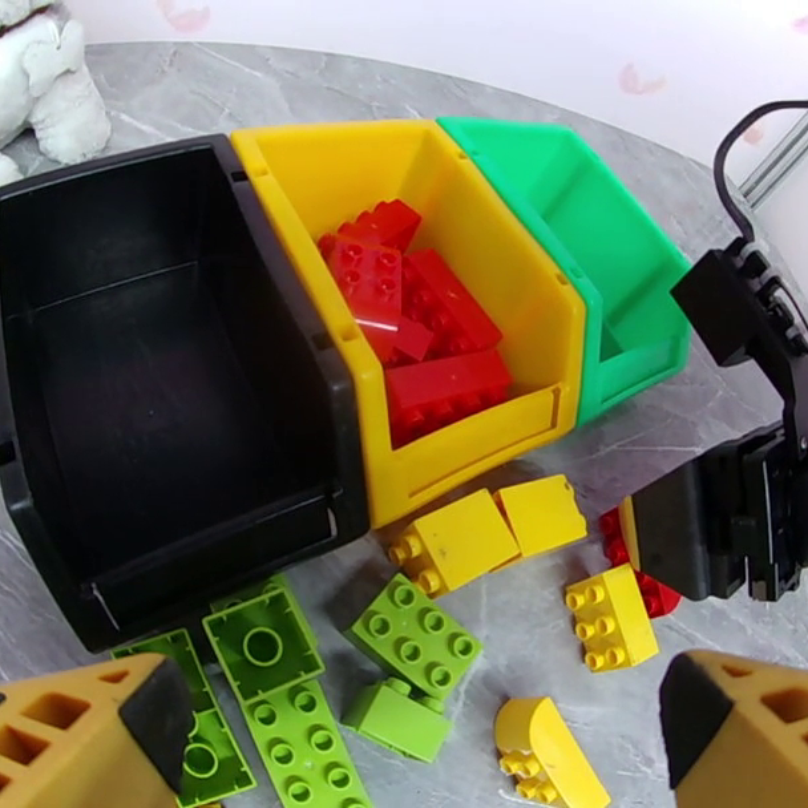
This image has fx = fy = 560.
Q: To keep the yellow lego at (615, 633) from colliding with the yellow brick at (464, 540), which sideways direction in the image should it not be moved, right or left?
A: left
Q: If the yellow lego at (615, 633) tows the yellow brick at (464, 540) behind it, which way is the pair heading in the image, left or right?
A: right
